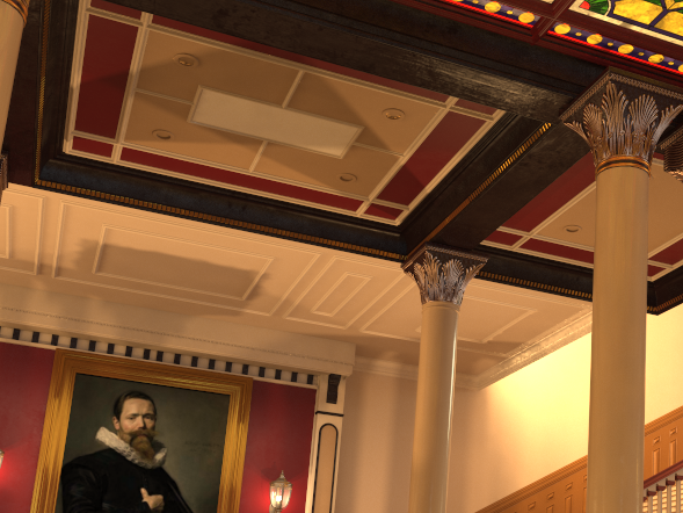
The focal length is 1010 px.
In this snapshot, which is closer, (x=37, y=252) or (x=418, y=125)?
(x=418, y=125)

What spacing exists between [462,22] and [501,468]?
30.6ft

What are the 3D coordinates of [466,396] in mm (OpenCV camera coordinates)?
(1909, 2089, 15009)

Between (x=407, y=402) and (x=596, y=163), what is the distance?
832cm

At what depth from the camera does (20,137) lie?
27.6 feet

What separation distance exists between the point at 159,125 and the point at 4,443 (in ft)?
19.2

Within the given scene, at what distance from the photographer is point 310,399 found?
14018 mm

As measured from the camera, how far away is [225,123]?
852cm

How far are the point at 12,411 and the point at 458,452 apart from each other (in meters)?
6.16

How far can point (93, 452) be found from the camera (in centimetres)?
1292

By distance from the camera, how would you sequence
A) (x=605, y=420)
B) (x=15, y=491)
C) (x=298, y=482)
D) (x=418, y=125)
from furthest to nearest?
(x=298, y=482)
(x=15, y=491)
(x=418, y=125)
(x=605, y=420)

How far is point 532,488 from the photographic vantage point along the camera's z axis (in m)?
14.8

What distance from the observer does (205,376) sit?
13.6 metres

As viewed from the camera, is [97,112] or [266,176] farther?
[266,176]

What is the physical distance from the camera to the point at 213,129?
8631mm

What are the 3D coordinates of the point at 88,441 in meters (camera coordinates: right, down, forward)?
(-3.16, 2.35, 12.95)

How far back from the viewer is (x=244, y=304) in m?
12.9

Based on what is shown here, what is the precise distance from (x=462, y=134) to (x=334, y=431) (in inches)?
259

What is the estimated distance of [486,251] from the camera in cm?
1028

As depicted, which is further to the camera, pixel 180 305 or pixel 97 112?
pixel 180 305

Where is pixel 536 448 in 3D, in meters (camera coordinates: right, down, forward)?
(3.02, 2.92, 15.06)

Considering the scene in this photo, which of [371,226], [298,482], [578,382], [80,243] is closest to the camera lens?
[371,226]

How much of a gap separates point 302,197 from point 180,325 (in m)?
4.39
